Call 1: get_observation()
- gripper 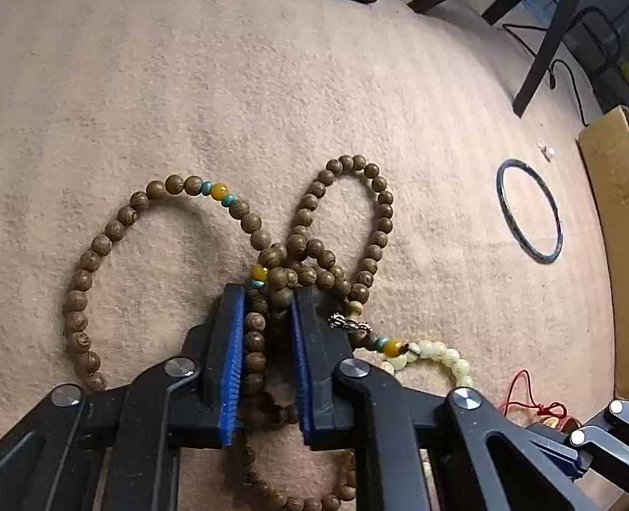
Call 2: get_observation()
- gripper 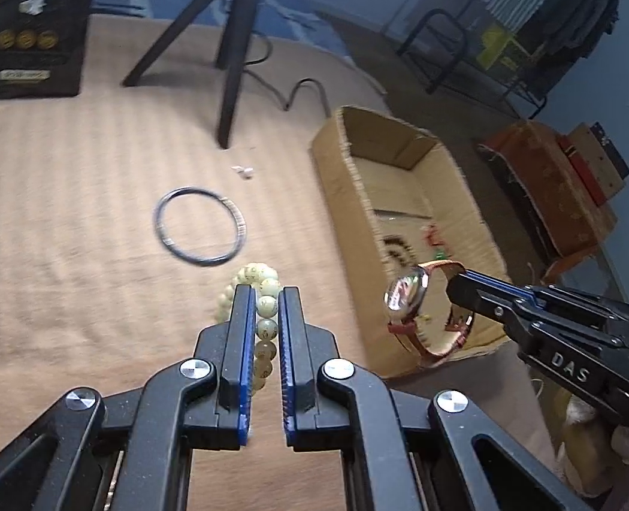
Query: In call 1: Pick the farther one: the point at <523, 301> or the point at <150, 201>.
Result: point at <523, 301>
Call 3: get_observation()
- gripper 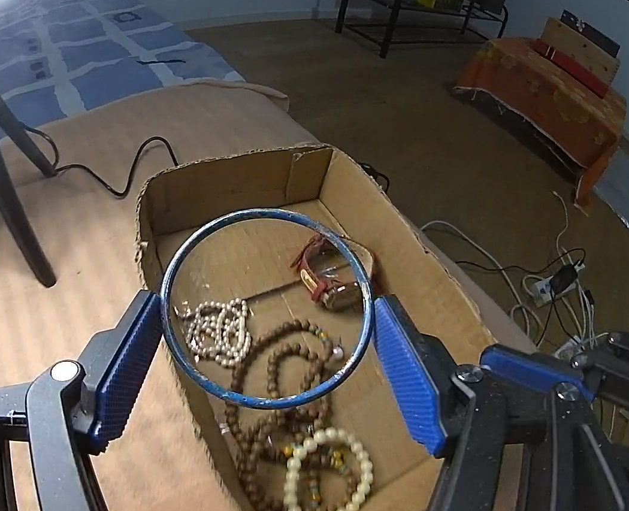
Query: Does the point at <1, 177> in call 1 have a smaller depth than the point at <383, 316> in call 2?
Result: Yes.
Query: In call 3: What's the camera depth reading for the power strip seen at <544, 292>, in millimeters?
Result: 766
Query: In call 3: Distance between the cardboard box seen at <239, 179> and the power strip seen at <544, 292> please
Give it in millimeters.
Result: 799
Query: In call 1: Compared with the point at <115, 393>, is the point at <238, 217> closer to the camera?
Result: No.
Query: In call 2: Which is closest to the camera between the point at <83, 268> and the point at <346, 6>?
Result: point at <83, 268>
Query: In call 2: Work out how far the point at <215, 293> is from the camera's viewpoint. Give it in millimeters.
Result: 258
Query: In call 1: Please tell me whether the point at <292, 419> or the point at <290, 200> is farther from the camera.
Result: point at <290, 200>
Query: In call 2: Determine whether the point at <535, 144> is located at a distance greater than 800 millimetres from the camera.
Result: Yes.
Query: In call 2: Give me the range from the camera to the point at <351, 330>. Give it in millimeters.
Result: 308
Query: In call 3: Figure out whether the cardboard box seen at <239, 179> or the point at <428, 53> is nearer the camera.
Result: cardboard box seen at <239, 179>
